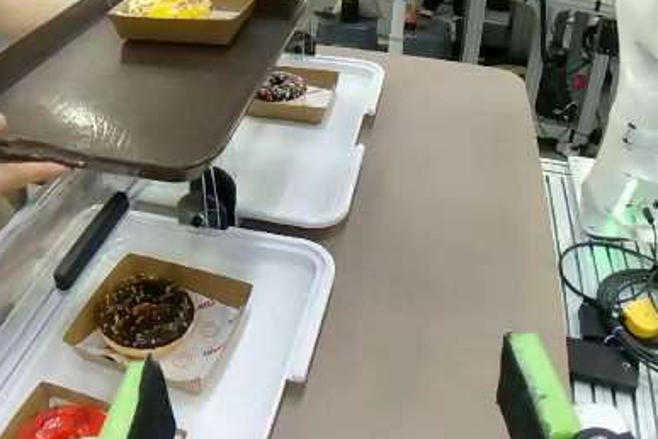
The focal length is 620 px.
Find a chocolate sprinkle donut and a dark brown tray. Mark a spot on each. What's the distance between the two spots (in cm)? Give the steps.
Chocolate sprinkle donut: pixel (147, 313), depth: about 55.7 cm
Dark brown tray: pixel (85, 97), depth: about 58.6 cm
Gap across the image: about 21.7 cm
Depth gap = 58.6 - 55.7 = 2.9 cm
Total distance = sqrt(gap across the image^2 + depth gap^2) = sqrt(21.7^2 + 2.9^2) = 21.9 cm
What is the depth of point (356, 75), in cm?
103.0
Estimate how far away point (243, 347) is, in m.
0.561
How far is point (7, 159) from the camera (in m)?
0.507
